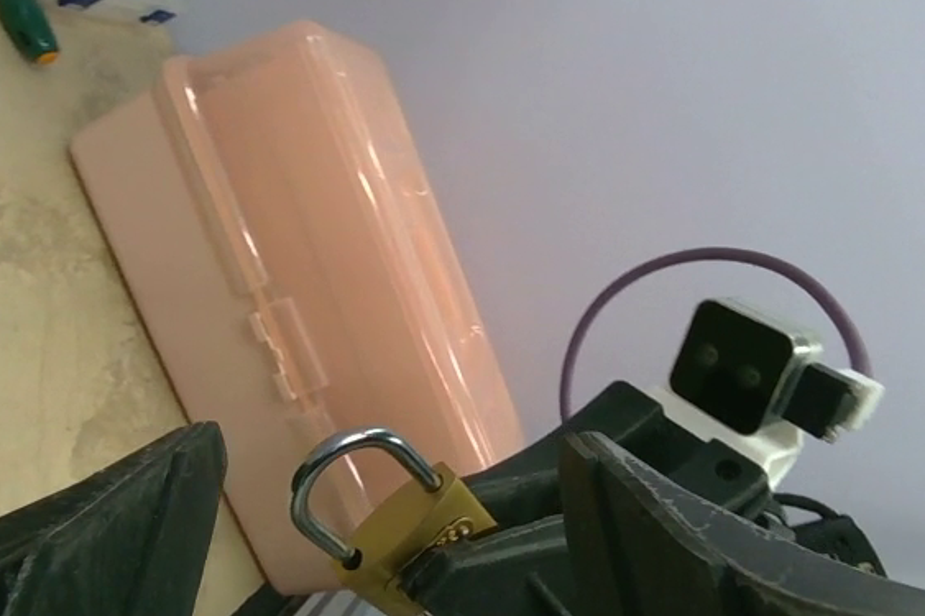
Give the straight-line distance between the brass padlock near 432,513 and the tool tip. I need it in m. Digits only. 0.031
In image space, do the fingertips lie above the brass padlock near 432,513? yes
